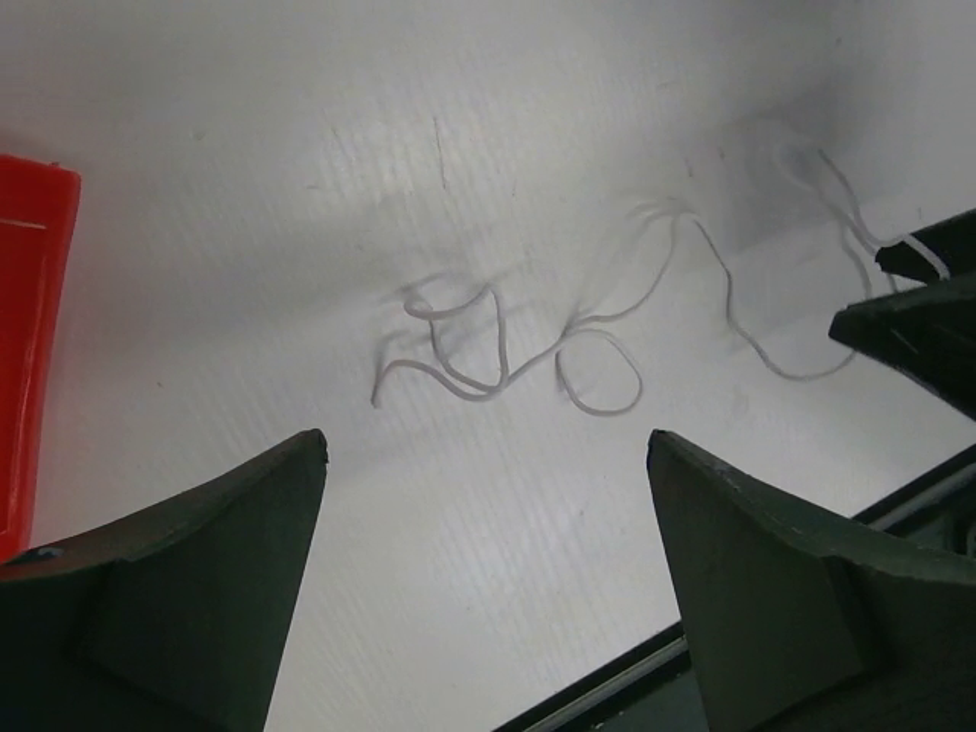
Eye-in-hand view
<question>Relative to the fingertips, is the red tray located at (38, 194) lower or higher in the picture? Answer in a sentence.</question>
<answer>The red tray located at (38, 194) is higher in the picture.</answer>
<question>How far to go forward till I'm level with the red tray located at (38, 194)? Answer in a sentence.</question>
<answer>In the gripper's forward direction, the gap from the tips to the red tray measures 4.6cm.</answer>
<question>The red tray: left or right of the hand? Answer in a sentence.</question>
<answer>The red tray lies to the gripper's left.</answer>
